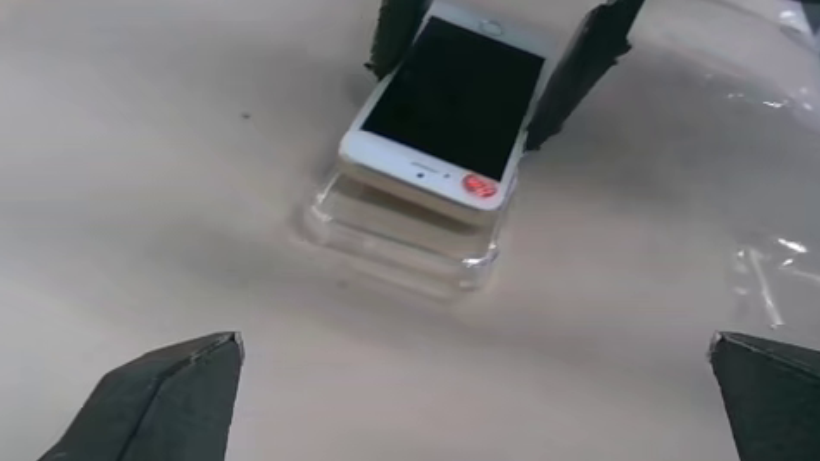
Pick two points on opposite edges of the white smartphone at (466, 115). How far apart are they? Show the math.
Physical size ≈ 5.3 cm
Edges: (383, 83), (524, 137)
Size in the image = sqrt((524 - 383)^2 + (137 - 83)^2) = 151 px
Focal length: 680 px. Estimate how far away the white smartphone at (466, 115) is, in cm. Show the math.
Depth = focal length * physical size / size in the image = 680 * 5.3 / 151 = 23.9 cm
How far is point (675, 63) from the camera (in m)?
0.329
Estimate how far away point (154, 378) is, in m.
0.076
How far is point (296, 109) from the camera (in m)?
0.241
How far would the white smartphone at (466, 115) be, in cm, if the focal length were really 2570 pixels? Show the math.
Depth = focal length * physical size / size in the image = 2570 * 5.3 / 151 = 90.2 cm
